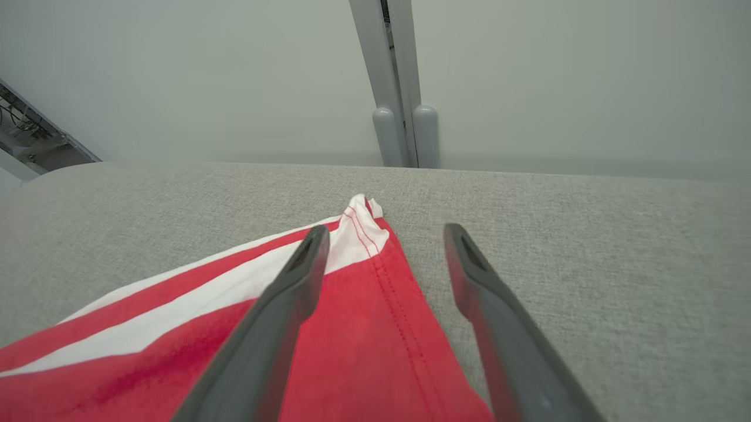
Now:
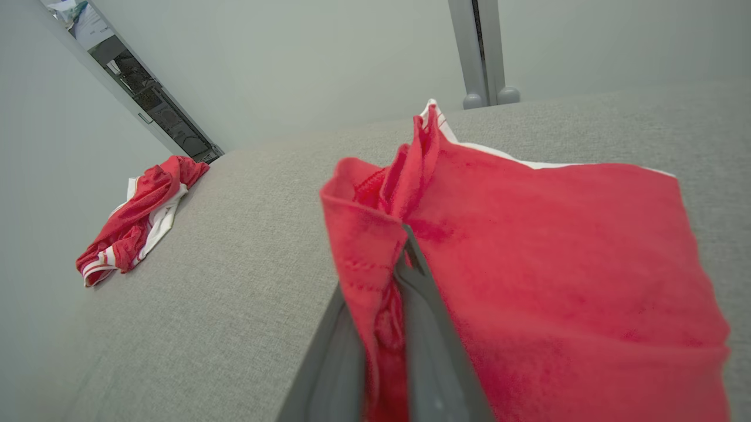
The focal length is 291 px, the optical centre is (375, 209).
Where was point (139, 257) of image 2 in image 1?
out of view
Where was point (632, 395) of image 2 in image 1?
out of view
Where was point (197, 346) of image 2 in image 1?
out of view
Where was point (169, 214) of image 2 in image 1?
out of view
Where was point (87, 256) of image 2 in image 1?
out of view
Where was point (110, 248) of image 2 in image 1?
out of view
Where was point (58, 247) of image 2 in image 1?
out of view
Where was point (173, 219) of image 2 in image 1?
out of view
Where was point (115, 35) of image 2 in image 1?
out of view
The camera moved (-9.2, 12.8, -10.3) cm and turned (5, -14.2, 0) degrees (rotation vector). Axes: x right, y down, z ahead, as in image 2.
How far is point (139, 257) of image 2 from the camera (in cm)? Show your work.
Same point in image 1: out of view, so can't triangulate
Estimated depth ≈ 37.2 cm
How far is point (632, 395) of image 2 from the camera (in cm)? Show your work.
Same point in image 1: out of view, so can't triangulate
Estimated depth ≈ 10.3 cm
